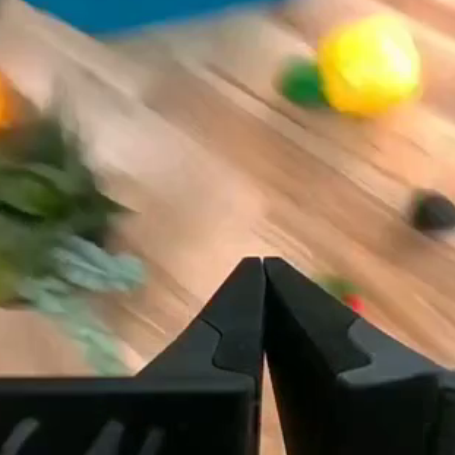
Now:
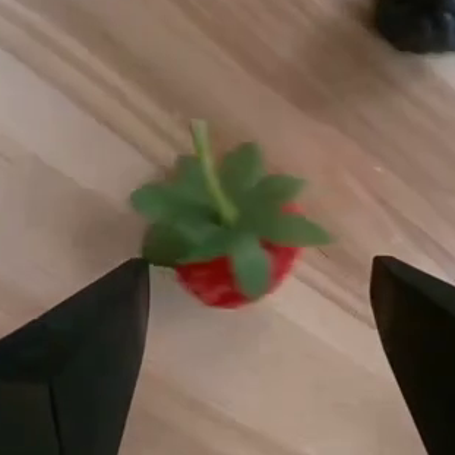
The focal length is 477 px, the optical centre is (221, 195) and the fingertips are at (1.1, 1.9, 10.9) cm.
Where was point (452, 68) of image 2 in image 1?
[451, 236]
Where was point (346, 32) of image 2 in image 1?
[401, 227]
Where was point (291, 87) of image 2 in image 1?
[379, 250]
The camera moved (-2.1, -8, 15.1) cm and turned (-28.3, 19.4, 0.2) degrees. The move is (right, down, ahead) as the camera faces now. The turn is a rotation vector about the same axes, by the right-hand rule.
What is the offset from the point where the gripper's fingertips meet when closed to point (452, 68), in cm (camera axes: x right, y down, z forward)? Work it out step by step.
Match in image 1: (451, 236)
Lens distortion: small
With the camera's turn undone = (451, 236) rotated by (28.3, -19.4, -0.2) degrees = (281, -6)
Disparity in x = 281 − 452 = -171 px
Pixels from centre = 281 − 221 = 60 px
Depth = (focal length × move right − pixels from centre × move ahead) ÷ disparity = (477 × (-2.1) − 60 × 15.1) ÷ (-171) = (-1001.7 − 906) ÷ (-171) = -1907.7 ÷ (-171) = 11.2 cm
Right of the camera = (x − centre x) × depth ÷ focal length = (452 − 221) × 11.2 ÷ 477 = 5.4 cm
Down from the camera = (y − centre y) × depth ÷ focal length = (68 − 195) × 11.2 ÷ 477 = -3.0 cm
From the fingertips = (right, down, depth) − fingertips = (5.4, -3.0, 11.2) − (1.1, 1.9, 10.9) = (4.3, -4.9, 0.3) cm
Is that point where the fingertips would close? no
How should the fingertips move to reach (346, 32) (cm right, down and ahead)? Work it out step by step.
Match in image 1: (401, 227)
Lens distortion: small
With the camera's turn undone = (401, 227) rotated by (28.3, -19.4, -0.2) degrees = (236, -18)
Disparity in x = 236 − 346 = -110 px
Pixels from centre = 236 − 221 = 15 px
Depth = (focal length × move right − pixels from centre × move ahead) ÷ disparity = (477 × (-2.1) − 15 × 15.1) ÷ (-110) = (-1001.7 − 226.5) ÷ (-110) = -1228.2 ÷ (-110) = 11.2 cm
Right of the camera = (x − centre x) × depth ÷ focal length = (346 − 221) × 11.2 ÷ 477 = 2.9 cm
Down from the camera = (y − centre y) × depth ÷ focal length = (32 − 195) × 11.2 ÷ 477 = -3.8 cm
From the fingertips = (right, down, depth) − fingertips = (2.9, -3.8, 11.2) − (1.1, 1.9, 10.9) = (1.8, -5.7, 0.3) cm
Is that point where the fingertips would close? no
